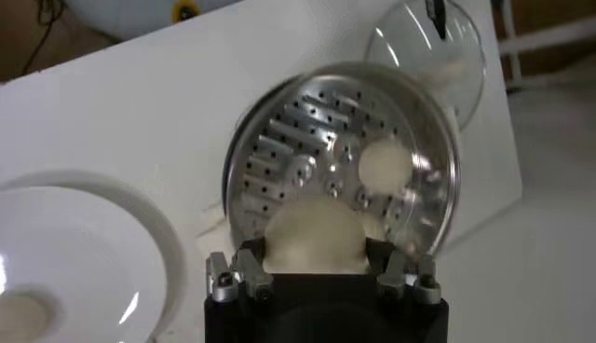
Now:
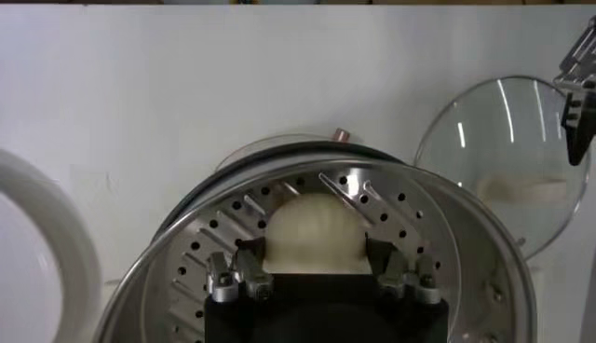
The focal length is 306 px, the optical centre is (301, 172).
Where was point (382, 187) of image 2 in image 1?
[345, 91]
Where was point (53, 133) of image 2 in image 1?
[109, 145]
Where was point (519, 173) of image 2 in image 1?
[438, 66]
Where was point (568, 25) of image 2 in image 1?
out of view
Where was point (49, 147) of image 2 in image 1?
[110, 156]
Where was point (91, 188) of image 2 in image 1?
[148, 176]
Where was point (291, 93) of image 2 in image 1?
[262, 61]
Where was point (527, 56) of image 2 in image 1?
out of view
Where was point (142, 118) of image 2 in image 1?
[166, 113]
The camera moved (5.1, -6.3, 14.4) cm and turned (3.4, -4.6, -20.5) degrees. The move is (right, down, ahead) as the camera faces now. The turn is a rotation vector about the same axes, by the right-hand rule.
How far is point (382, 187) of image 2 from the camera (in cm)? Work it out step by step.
In image 1: (345, 91)
Lens distortion: small
With the camera's turn undone = (345, 91) rotated by (-3.4, 4.6, 20.5) degrees = (392, 133)
Parallax in y = 133 - 187 = -54 px
Pixels from centre = 133 - 172 = -39 px
Depth = (focal length * move down - pixels from centre * move ahead) / parallax = (306 * (-6.3) - (-39) * 14.4) / (-54) = (-1927.8 - (-561.6)) / (-54) = -1366.2 / (-54) = 25.3 cm
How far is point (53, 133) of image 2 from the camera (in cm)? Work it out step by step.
In image 1: (109, 145)
Lens distortion: small
With the camera's turn undone = (109, 145) rotated by (-3.4, 4.6, 20.5) degrees = (160, 106)
Parallax in x = 160 - 53 = 107 px
Pixels from centre = 160 - 301 = -141 px
Depth = (focal length * move right - pixels from centre * move ahead) / parallax = (306 * 5.1 - (-141) * 14.4) / 107 = (1560.6 - (-2030.4)) / 107 = 3591 / 107 = 33.6 cm
